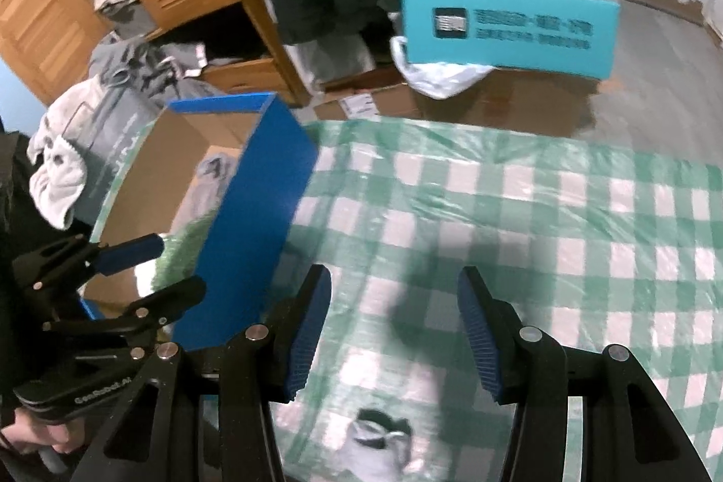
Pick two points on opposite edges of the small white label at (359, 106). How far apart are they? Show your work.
Actual size ≈ 7.6 cm
Edges: (343, 110), (374, 103)
Apparent size = sqrt((374 - 343)^2 + (110 - 103)^2) = 32 px
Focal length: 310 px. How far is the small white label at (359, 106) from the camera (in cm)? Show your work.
Depth = focal length * actual size / apparent size = 310 * 7.6 / 32 = 73.6 cm
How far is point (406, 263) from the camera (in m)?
0.292
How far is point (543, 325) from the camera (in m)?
0.244
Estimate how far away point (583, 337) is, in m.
0.228
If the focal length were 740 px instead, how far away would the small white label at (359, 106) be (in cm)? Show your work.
Depth = focal length * actual size / apparent size = 740 * 7.6 / 32 = 175.8 cm
